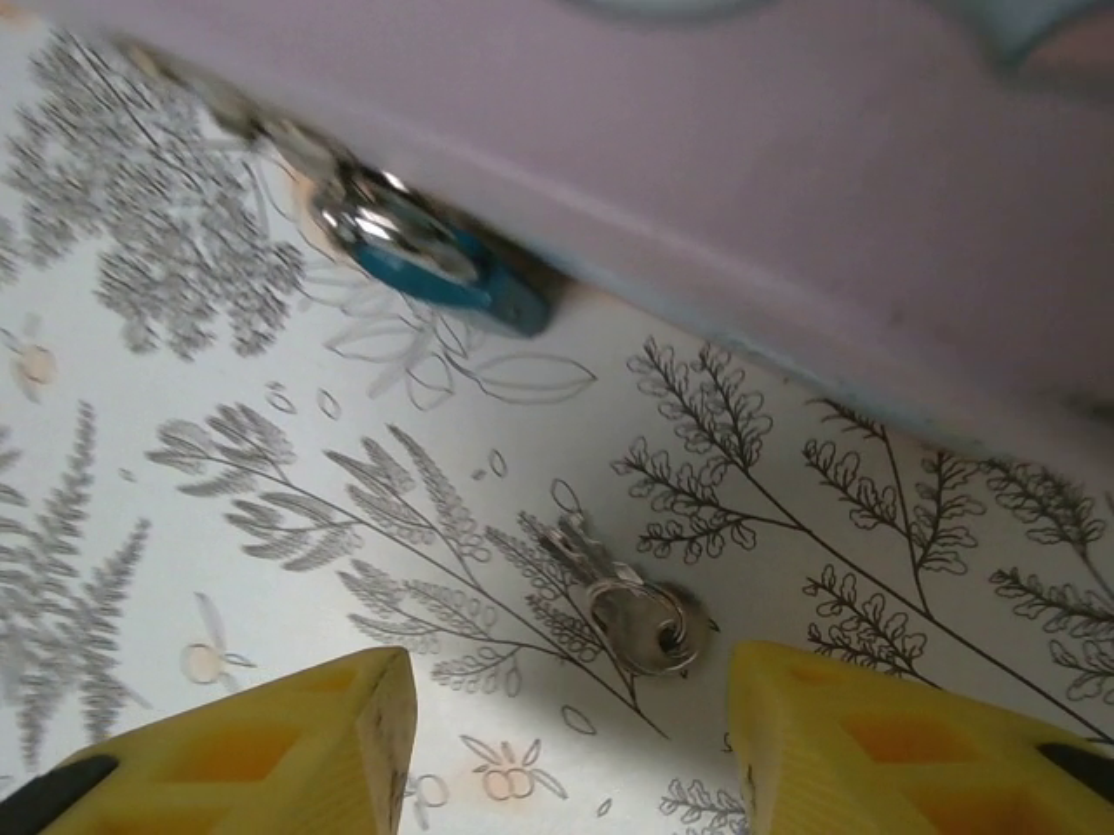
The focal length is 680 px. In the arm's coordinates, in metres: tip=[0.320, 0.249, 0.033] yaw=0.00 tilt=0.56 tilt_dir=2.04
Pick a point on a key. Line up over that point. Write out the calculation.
Key: at (630, 613)
Going straight down, the gripper lands at: (599, 640)
Error right in the image: about 0.005 m
Error up in the image: about 0.004 m
Image right, in the arm's axes = (cos(yaw), sin(yaw)) = (cos(0.00), sin(0.00)) = (1.000, 0.000)
Image up, in the arm's axes = (-sin(yaw), cos(yaw)) = (0.000, 1.000)
Move = error right * image right + error up * image up = 0.005 * (1.000, 0.000) + 0.004 * (0.000, 1.000) = (0.005, 0.004) m
New position = tip + move = (0.320, 0.249) + (0.005, 0.004) = (0.325, 0.253) m
Distance to move = sqrt(0.005^2 + 0.004^2) = 0.006 m
Lined up already (within 0.02 m)? 0.006 < 0.02, so yes
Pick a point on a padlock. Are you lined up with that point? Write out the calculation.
Padlock: at (444, 275)
Going straight down, the gripper lands at: (599, 640)
Error right in the image: about -0.011 m
Error up in the image: about 0.052 m
Image right, in the arm's axes = (cos(yaw), sin(yaw)) = (cos(0.00), sin(0.00)) = (1.000, 0.000)
Image up, in the arm's axes = (-sin(yaw), cos(yaw)) = (0.000, 1.000)
Move = error right * image right + error up * image up = -0.011 * (1.000, 0.000) + 0.052 * (0.000, 1.000) = (-0.011, 0.052) m
New position = tip + move = (0.320, 0.249) + (-0.011, 0.052) = (0.309, 0.301) m
Distance to move = sqrt((-0.011)^2 + 0.052^2) = 0.053 m
Lined up (within 0.02 m)? 0.053 >= 0.02, so no
